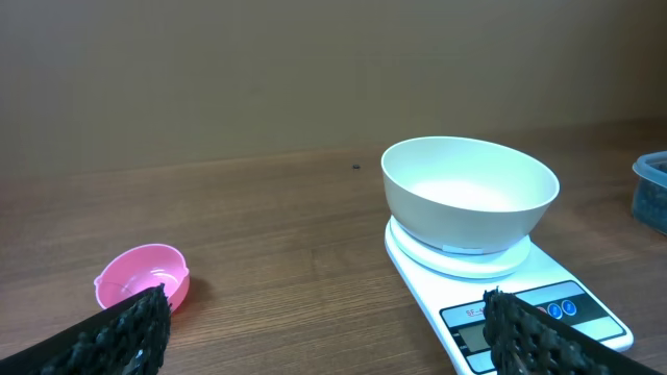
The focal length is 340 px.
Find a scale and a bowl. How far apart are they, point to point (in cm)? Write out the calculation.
Scale: at (448, 277), depth ≈ 31.2 cm
Bowl: at (471, 192), depth ≈ 40.7 cm
Difference across the image ≈ 9.8 cm
Depth difference = 40.7 - 31.2 = 9.5 cm
Straight-line distance = √(difference across the image² + depth difference²) = √(9.8² + 9.5²) = 13.6 cm
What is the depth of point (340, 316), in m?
0.307
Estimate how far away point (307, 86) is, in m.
0.582
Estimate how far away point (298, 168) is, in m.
0.571
